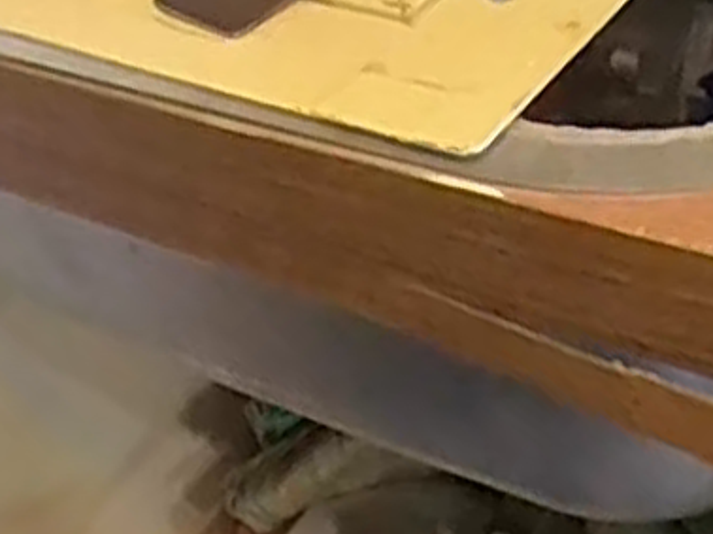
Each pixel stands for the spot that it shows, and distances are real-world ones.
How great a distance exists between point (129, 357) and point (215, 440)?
13.0 cm

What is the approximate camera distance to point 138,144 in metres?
0.384

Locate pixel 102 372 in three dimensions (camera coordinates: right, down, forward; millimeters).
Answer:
(-184, 77, 919)

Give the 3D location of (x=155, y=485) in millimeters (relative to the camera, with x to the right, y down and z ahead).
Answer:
(-158, 172, 997)

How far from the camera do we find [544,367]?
0.329m

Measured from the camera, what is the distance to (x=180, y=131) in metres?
0.370

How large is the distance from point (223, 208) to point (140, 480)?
0.639 metres

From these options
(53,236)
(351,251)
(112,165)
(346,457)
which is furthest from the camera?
(346,457)

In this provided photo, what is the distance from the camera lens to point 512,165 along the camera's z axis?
319mm

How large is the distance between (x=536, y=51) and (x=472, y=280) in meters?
0.070

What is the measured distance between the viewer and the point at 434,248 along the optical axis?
0.335 m

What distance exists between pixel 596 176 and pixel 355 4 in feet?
0.371

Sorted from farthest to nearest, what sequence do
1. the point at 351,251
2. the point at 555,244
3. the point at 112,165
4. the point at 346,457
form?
the point at 346,457
the point at 112,165
the point at 351,251
the point at 555,244

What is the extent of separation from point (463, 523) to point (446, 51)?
56.0cm

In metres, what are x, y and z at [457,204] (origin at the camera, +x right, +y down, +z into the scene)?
(0.026, -0.016, 0.324)

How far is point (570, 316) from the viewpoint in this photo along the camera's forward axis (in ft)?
1.047

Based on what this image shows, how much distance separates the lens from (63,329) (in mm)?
865

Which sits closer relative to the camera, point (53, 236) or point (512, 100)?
point (512, 100)

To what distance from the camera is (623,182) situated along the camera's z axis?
0.309m

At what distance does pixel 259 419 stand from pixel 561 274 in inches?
24.06

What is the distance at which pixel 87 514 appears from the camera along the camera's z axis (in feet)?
3.024

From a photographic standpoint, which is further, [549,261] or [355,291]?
[355,291]
